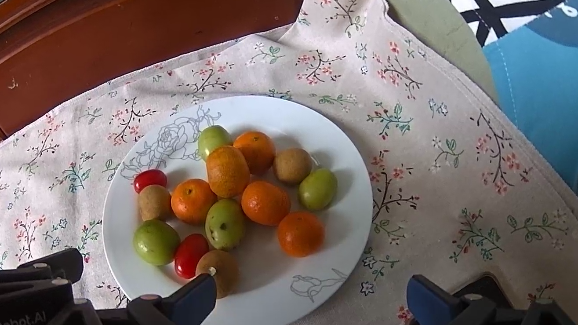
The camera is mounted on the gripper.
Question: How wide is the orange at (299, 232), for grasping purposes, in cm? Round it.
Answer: About 3 centimetres.

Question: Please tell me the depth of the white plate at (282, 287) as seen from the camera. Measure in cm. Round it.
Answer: About 20 centimetres.

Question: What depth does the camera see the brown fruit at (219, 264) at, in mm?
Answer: About 185 millimetres.

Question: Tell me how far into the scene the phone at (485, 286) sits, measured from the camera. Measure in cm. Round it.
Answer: About 20 centimetres.

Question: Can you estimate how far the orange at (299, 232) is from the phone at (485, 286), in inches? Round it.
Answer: About 5 inches.

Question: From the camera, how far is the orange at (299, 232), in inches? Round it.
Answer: About 8 inches.

